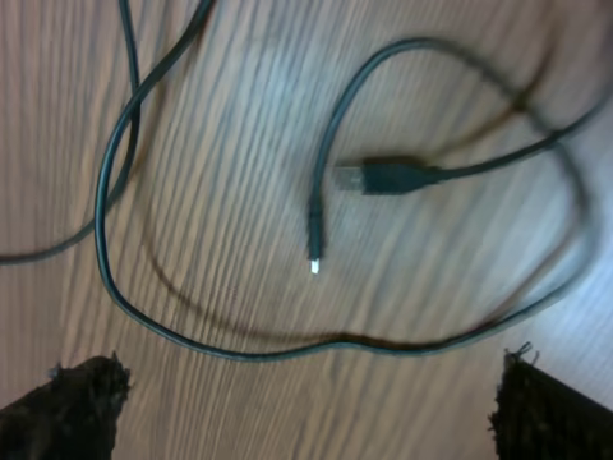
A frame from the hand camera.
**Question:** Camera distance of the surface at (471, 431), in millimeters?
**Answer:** Around 231 millimeters.

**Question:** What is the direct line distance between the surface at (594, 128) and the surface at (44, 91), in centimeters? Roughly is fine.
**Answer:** 26 centimeters or so.

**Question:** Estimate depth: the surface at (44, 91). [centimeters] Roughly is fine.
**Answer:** About 21 centimeters.

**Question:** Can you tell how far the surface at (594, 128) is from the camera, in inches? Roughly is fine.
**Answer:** It's 7 inches away.

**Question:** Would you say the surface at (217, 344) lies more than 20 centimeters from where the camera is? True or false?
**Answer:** true

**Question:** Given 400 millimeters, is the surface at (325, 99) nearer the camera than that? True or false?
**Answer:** true

